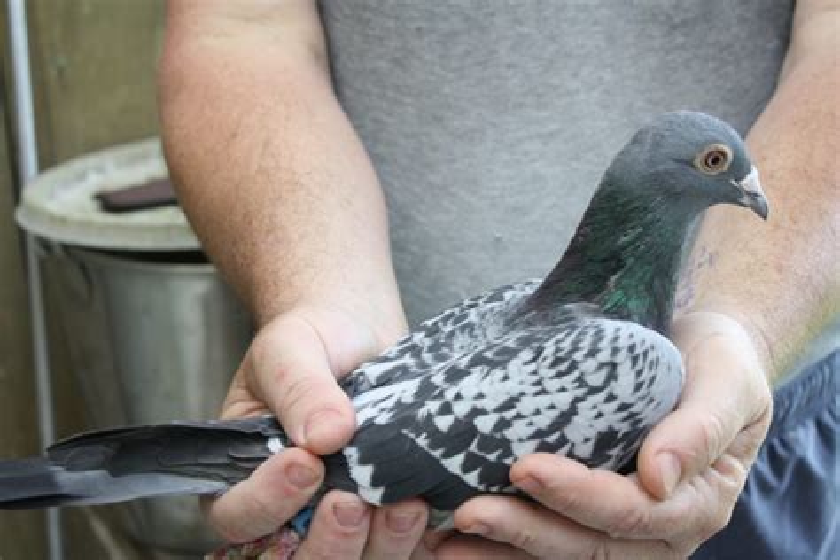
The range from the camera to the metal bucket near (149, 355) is 2.3 metres.
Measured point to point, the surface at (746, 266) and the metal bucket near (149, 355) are 0.9 metres apart.
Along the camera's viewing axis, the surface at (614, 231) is 1.5 metres out.
